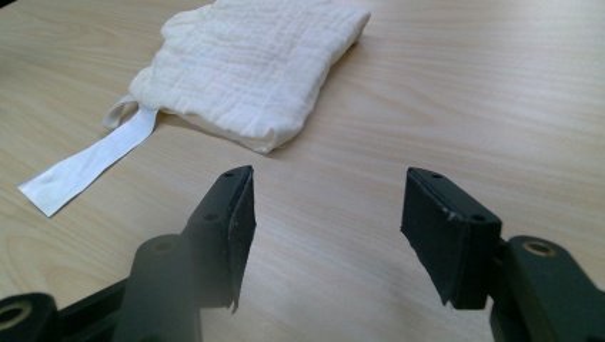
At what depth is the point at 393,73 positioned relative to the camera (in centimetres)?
21.0

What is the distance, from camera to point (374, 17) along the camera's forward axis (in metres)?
0.260

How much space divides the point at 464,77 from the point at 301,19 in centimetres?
12.0

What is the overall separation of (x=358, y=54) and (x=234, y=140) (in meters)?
0.114

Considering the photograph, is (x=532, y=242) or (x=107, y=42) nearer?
(x=532, y=242)

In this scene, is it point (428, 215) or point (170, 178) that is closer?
point (428, 215)

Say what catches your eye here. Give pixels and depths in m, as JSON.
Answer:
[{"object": "cloth", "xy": [250, 67], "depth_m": 0.219}]

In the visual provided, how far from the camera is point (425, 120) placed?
0.180 meters

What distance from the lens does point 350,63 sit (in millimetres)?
225

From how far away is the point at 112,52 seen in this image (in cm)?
29.8

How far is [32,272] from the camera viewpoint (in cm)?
15.9

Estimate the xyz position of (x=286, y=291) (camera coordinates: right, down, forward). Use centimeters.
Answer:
(-0.7, 5.2, 13.3)

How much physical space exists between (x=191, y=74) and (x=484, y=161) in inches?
7.66

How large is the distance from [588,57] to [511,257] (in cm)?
20.4

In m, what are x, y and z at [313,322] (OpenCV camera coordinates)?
(0.005, 0.061, 0.124)

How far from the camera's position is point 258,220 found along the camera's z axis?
157 millimetres

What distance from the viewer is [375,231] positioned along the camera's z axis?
143mm

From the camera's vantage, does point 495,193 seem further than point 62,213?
No
